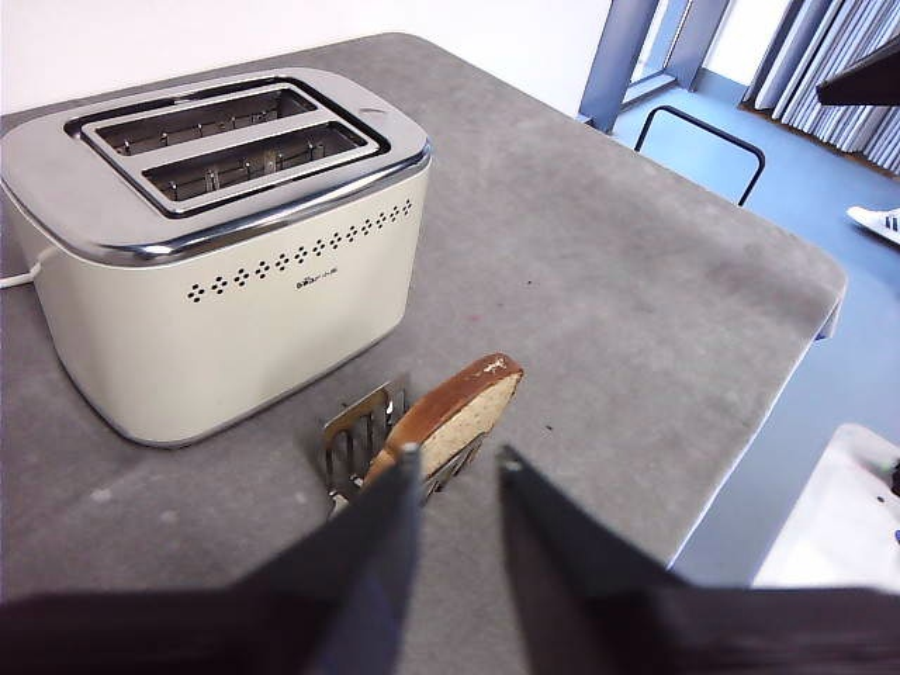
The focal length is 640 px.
**Question:** Quick one, camera's view: which side of the toaster is closer to the gripper, left or right?
**Answer:** Right.

**Question:** If the gripper visits the toaster and then comes home, is the outward part of the trip rightward as seen from the wrist camera?
**Answer:** No.

